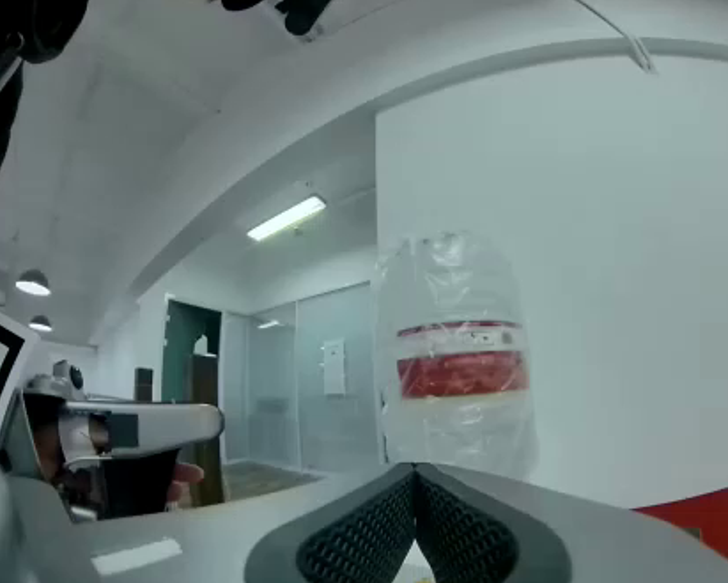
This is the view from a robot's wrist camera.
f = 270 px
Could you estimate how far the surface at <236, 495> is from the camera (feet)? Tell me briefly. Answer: 7.1 ft, roughly.
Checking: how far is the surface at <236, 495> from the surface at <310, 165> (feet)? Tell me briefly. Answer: About 9.5 ft apart.
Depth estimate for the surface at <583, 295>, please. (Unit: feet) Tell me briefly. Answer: About 1.5 ft.
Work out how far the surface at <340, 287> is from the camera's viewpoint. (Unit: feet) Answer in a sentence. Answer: I'd say 10.1 ft.
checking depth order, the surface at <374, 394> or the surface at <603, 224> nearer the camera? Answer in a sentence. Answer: The nearer one is the surface at <603, 224>.
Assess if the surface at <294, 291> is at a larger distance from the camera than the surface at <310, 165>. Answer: Yes
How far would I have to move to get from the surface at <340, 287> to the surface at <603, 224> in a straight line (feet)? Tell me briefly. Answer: About 9.0 ft apart.
